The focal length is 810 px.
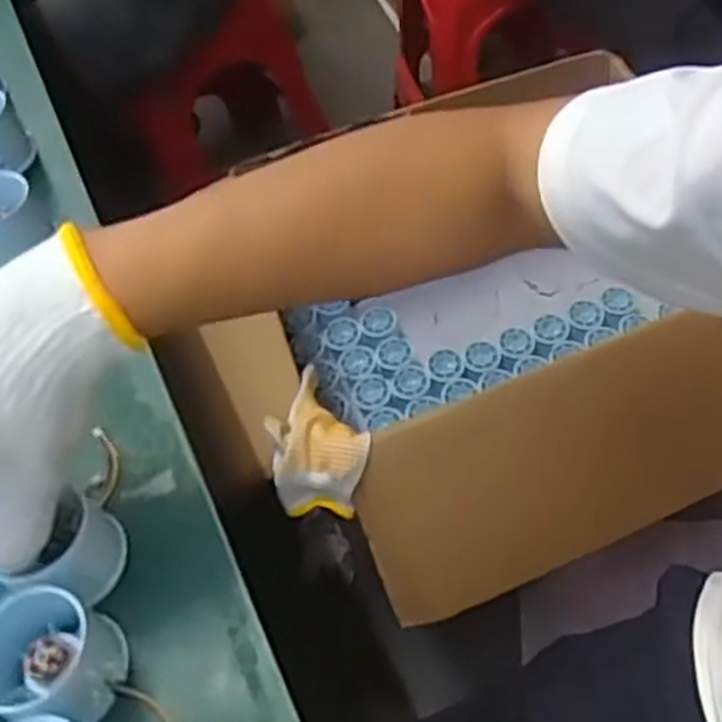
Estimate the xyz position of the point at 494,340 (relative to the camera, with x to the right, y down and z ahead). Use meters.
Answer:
(0.202, -0.033, 1.200)

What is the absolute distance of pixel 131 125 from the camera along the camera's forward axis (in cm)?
133.4

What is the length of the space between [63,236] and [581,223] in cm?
22.8

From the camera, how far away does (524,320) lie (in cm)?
119.7

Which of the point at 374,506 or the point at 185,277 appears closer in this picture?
the point at 185,277

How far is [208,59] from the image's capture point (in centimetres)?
124.7

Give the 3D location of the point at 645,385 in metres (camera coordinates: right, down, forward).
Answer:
(0.271, 0.023, 0.751)

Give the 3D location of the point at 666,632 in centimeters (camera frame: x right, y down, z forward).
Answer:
(20.5, 17.9, 54.5)

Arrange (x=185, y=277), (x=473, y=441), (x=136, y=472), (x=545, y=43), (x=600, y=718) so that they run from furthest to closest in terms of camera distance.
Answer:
(x=545, y=43) → (x=473, y=441) → (x=600, y=718) → (x=136, y=472) → (x=185, y=277)

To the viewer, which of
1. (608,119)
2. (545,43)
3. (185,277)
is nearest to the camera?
(608,119)

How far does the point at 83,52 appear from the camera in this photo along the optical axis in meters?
1.19

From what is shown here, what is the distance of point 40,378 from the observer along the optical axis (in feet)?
1.17

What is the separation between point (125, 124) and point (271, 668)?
1107 millimetres

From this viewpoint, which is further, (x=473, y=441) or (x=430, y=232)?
(x=473, y=441)

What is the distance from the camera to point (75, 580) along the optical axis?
42.6 centimetres

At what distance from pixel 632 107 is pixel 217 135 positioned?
5.419 ft

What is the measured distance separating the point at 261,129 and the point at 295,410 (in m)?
1.22

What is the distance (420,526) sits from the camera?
32.74 inches

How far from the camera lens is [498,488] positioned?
814 mm

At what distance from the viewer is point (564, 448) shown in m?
0.79

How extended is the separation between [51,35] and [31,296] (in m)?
0.97

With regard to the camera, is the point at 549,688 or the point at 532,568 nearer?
the point at 549,688

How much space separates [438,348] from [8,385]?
88.6 centimetres
